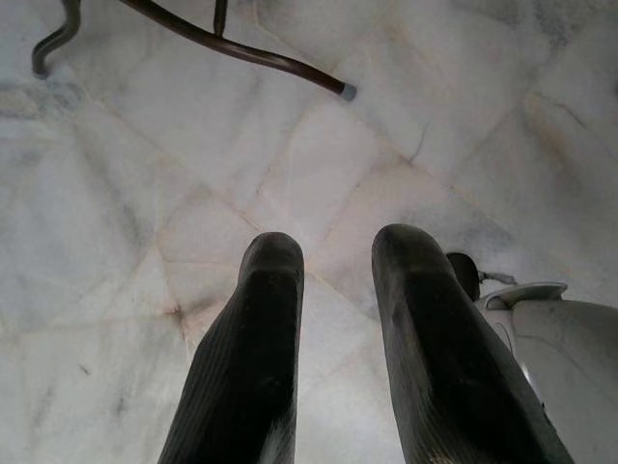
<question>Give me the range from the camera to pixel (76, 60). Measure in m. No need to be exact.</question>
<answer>0.78 m</answer>
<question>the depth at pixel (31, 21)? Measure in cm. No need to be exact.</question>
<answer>81 cm</answer>
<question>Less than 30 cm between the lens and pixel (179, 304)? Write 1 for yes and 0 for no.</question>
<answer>0</answer>
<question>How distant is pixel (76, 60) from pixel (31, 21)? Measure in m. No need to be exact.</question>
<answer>0.15 m</answer>
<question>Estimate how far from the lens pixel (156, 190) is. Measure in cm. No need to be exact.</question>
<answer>72 cm</answer>
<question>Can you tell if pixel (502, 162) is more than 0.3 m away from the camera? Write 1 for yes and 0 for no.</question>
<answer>1</answer>
